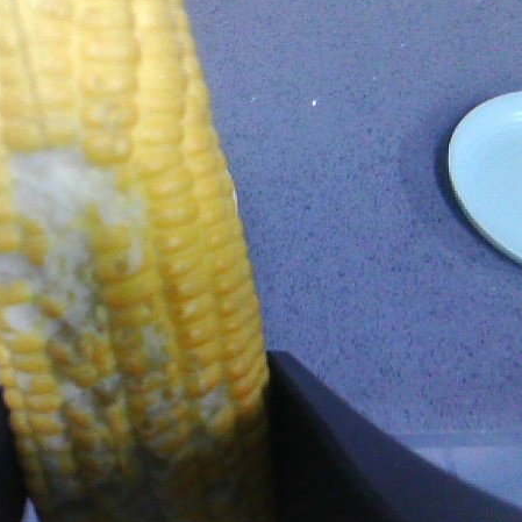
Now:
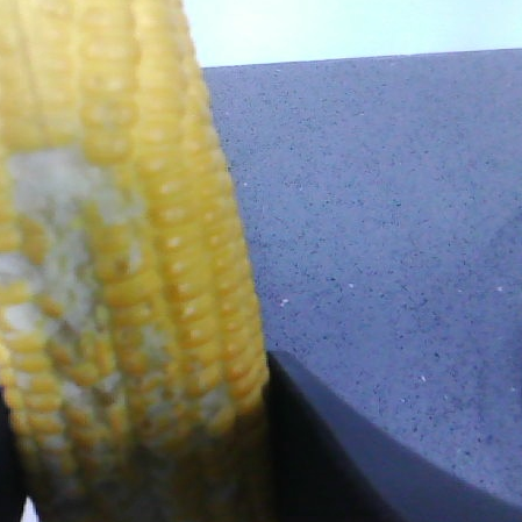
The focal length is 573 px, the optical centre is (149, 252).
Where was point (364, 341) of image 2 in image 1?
[313, 122]
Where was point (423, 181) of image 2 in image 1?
[369, 19]
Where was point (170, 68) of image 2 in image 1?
moved
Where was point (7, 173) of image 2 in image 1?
moved
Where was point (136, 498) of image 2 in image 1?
moved
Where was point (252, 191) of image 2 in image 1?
[231, 27]
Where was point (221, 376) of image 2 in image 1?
moved
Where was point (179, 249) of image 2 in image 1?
moved
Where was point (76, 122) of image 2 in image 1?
moved
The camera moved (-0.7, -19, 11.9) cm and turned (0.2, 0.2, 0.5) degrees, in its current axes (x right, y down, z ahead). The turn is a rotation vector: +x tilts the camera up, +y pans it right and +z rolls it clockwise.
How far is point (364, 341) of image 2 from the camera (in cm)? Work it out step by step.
Same point in image 1: (313, 122)
Lens distortion: small
With the camera's turn undone = (313, 122) rotated by (-0.2, -0.2, -0.5) degrees = (310, 123)
Shift in y = 123 - 341 = -218 px
Pixels from centre = 123 - 252 = -129 px
Depth = (focal length * move down - pixels from centre * move ahead) / shift = (573 * (-19) - (-129) * 11.9) / (-218) = (-10887 - (-1535.1)) / (-218) = -9351.9 / (-218) = 42.9 cm
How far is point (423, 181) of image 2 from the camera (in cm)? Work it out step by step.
Same point in image 1: (369, 19)
Lens distortion: small
With the camera's turn undone = (369, 19) rotated by (-0.2, -0.2, -0.5) degrees = (364, 20)
Shift in y = 20 - 181 = -161 px
Pixels from centre = 20 - 252 = -232 px
Depth = (focal length * move down - pixels from centre * move ahead) / shift = (573 * (-19) - (-232) * 11.9) / (-161) = (-10887 - (-2760.8)) / (-161) = -8126.2 / (-161) = 50.5 cm
